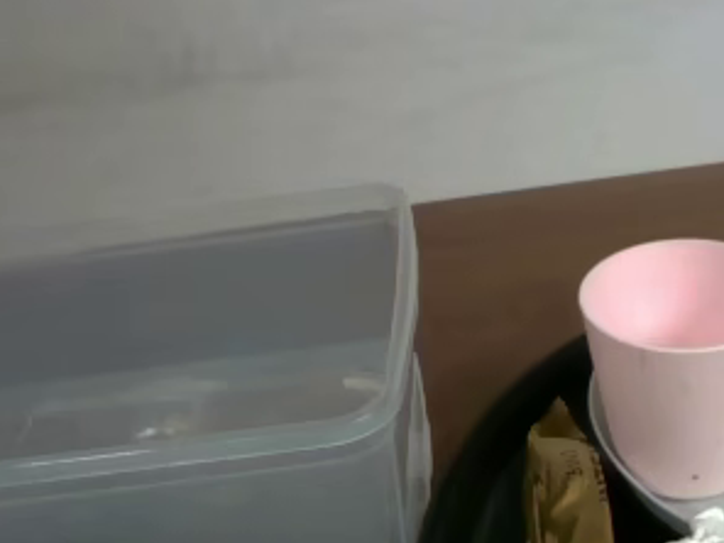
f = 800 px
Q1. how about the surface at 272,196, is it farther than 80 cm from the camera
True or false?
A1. False

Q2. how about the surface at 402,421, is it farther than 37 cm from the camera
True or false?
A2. False

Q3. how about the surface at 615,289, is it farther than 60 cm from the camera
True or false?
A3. False

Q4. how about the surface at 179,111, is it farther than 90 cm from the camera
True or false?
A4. False

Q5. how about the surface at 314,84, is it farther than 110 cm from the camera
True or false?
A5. False

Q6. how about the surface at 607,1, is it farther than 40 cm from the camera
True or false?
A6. True

